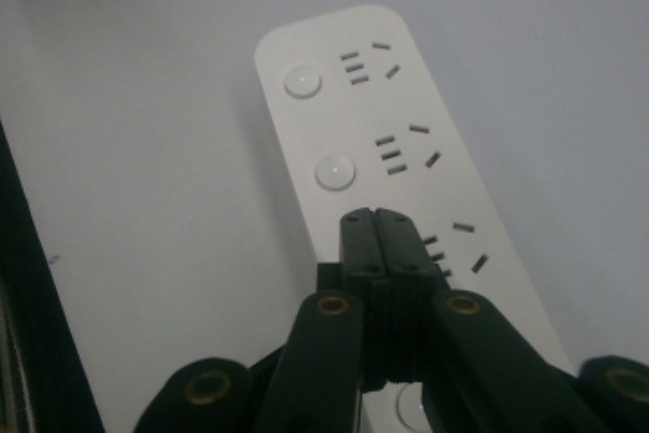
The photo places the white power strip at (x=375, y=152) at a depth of 15 centimetres.
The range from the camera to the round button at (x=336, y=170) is 15 centimetres.
